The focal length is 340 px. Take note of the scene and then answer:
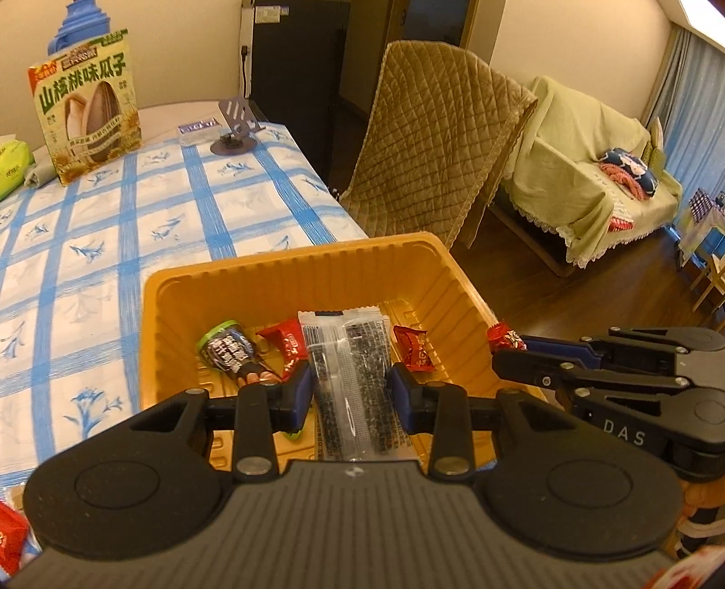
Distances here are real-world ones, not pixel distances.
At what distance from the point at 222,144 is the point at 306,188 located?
0.738 ft

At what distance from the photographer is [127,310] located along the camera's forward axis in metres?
0.295

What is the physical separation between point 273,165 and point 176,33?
35.24 inches

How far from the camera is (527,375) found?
16.2 centimetres

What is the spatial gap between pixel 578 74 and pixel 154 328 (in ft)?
8.570

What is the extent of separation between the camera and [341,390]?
0.141m

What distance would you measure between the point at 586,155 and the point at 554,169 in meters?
0.853

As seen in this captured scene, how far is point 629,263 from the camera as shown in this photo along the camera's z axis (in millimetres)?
1880

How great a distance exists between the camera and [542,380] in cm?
15.3

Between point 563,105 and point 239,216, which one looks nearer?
point 239,216

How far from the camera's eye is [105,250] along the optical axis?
1.132ft

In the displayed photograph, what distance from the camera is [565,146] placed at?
5.348 feet

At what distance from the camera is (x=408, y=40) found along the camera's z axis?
214.4cm

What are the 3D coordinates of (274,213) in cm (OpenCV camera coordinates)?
(-10.4, -9.7, 42.9)

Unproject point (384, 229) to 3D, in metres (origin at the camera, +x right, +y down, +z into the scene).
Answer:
(0.090, -0.167, 0.966)

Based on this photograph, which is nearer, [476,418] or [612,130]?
[476,418]

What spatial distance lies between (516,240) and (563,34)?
1.412 meters

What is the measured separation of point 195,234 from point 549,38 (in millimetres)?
2184

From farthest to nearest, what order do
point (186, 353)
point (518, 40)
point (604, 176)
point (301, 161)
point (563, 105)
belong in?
point (604, 176) → point (563, 105) → point (518, 40) → point (301, 161) → point (186, 353)

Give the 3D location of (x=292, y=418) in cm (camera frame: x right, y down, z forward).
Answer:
(-1.8, 3.9, 9.3)

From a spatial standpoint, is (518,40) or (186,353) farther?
(518,40)

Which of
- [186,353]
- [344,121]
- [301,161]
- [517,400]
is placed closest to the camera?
[517,400]

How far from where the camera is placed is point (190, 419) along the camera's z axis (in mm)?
75
